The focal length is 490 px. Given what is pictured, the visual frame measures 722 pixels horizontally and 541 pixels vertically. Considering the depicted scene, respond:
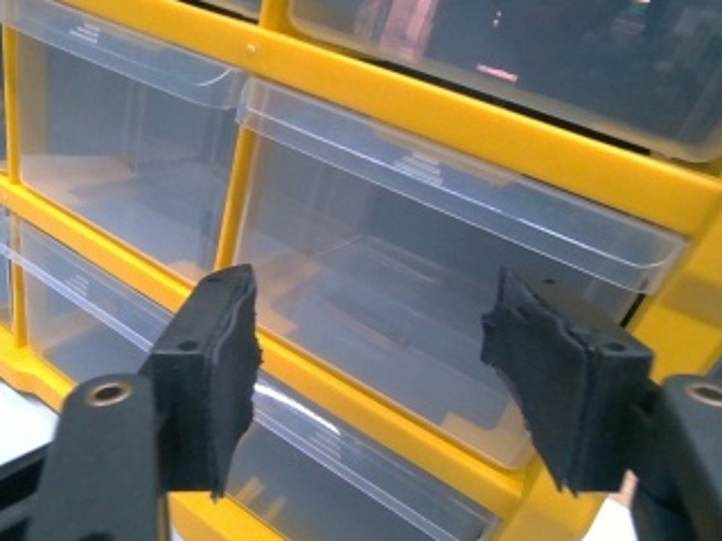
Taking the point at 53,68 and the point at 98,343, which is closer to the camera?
the point at 53,68

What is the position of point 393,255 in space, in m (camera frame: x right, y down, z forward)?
(0.009, -0.004, 0.142)

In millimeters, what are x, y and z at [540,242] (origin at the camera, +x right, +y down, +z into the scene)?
(40, -6, 112)

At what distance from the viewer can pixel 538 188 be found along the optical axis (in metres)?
0.114

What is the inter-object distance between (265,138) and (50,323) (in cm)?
16.5

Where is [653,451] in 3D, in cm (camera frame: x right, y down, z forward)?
(3.9, 2.5, 6.8)

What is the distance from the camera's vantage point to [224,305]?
0.085 metres

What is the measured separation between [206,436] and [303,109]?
0.092 metres

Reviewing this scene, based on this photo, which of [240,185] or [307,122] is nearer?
[307,122]

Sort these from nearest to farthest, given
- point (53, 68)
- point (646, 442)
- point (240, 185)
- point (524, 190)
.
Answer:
point (646, 442) → point (524, 190) → point (240, 185) → point (53, 68)

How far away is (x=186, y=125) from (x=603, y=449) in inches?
5.85

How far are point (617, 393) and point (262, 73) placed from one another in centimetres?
11.8

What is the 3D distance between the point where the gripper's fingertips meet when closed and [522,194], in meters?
0.042

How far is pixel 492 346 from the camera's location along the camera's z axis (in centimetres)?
11.2

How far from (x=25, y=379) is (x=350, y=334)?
196 millimetres

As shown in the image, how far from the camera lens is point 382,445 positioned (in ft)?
0.528

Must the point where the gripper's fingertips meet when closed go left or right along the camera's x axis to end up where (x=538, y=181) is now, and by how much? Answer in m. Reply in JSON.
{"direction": "right", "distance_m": 0.039}

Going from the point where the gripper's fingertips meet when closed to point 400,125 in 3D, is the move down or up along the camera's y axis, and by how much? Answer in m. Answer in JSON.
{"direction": "up", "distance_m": 0.044}

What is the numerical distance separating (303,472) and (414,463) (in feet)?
0.172

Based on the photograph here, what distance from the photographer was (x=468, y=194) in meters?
0.117

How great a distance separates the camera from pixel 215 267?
6.71 inches

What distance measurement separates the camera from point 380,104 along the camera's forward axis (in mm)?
127

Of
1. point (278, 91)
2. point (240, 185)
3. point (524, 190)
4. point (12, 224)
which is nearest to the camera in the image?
point (524, 190)

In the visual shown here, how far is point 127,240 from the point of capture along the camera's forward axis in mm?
191

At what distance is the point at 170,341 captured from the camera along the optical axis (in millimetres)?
72

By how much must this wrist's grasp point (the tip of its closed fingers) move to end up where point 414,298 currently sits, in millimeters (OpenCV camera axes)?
(13, 2, 30)

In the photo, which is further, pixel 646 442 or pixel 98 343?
pixel 98 343
